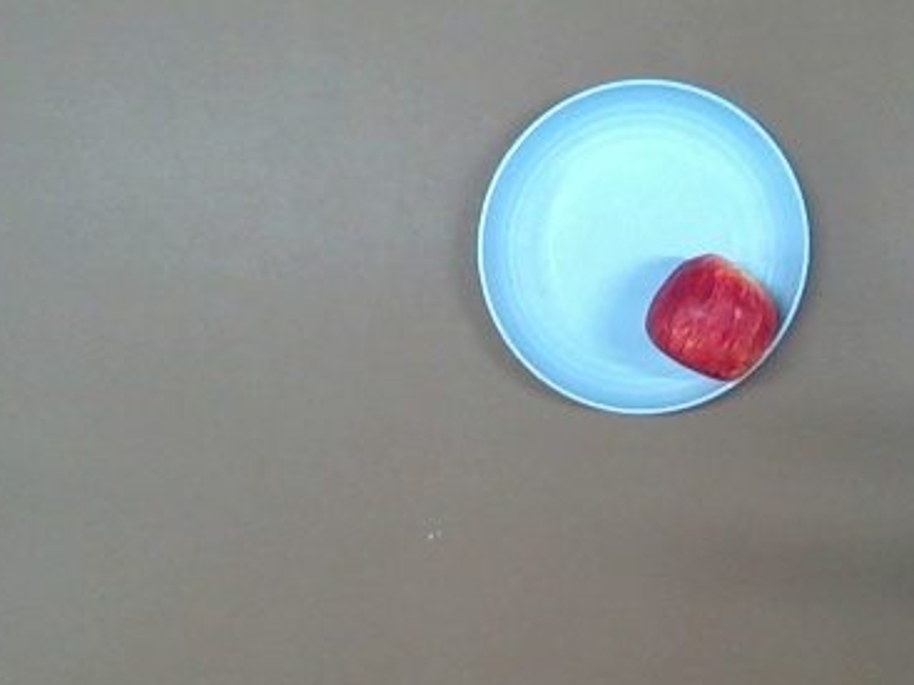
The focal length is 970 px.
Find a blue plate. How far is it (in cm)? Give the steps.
Pixel: (576, 245)
Edges: (643, 80), (643, 412)
Span in pixels = 412 - 80 = 332 px
Actual span ≈ 19.8 cm
Depth = focal length * actual span / span in pixels = 970 * 19.8 / 332 = 57.8 cm
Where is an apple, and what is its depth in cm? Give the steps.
Pixel: (713, 315)
Edges: (664, 286), (763, 352)
Span in pixels = sqrt((763 - 664)^2 + (352 - 286)^2) = 119 px
Actual span ≈ 7.1 cm
Depth = focal length * actual span / span in pixels = 970 * 7.1 / 119 = 57.9 cm
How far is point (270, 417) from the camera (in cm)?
62.8
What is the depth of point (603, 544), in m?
0.633
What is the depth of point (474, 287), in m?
0.612
